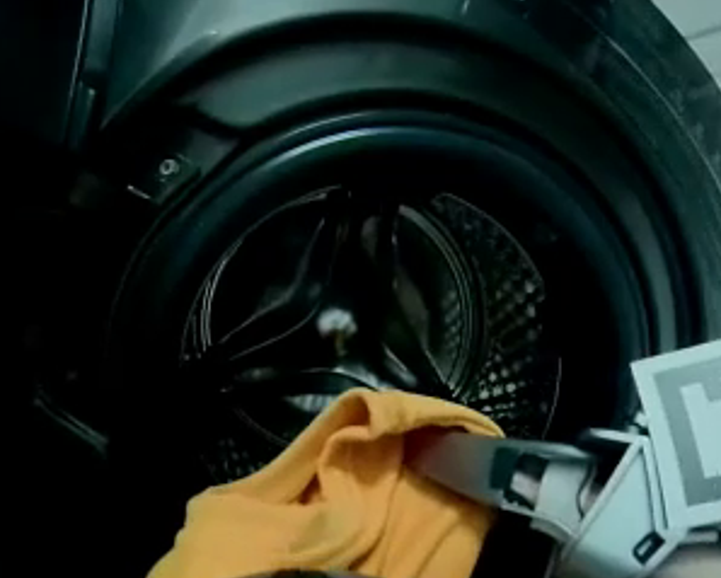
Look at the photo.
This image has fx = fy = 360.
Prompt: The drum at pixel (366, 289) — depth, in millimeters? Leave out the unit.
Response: 663

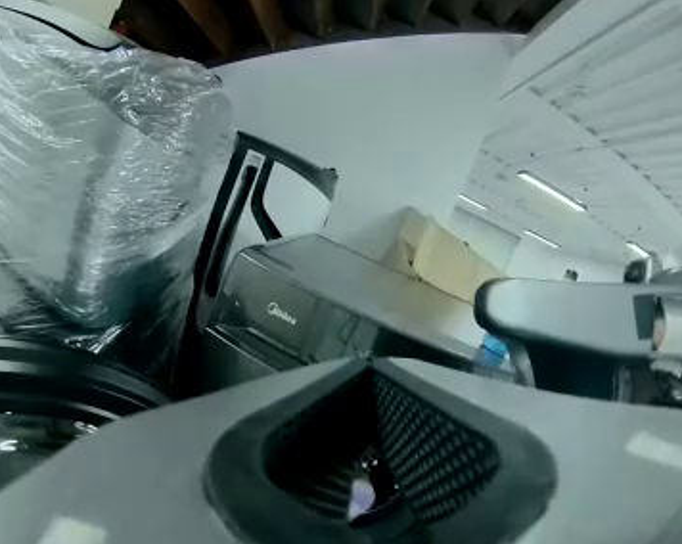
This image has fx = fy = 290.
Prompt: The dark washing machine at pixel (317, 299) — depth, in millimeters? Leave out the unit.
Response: 402

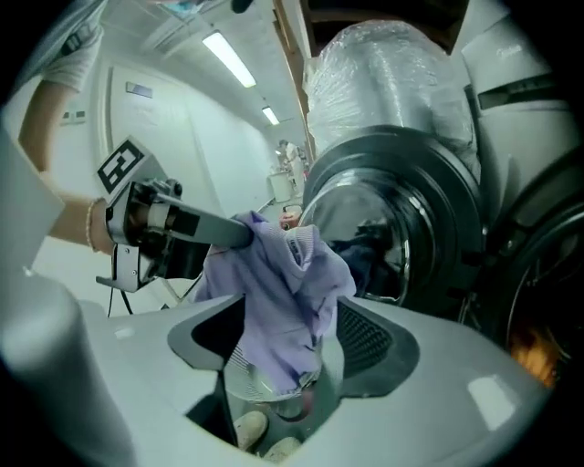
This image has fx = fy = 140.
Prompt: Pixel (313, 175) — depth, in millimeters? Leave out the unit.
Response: 339

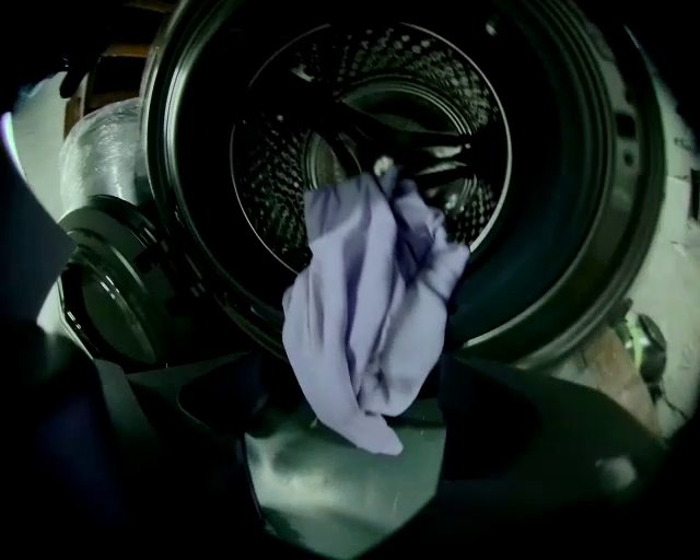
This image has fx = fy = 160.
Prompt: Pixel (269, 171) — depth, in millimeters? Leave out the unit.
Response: 350

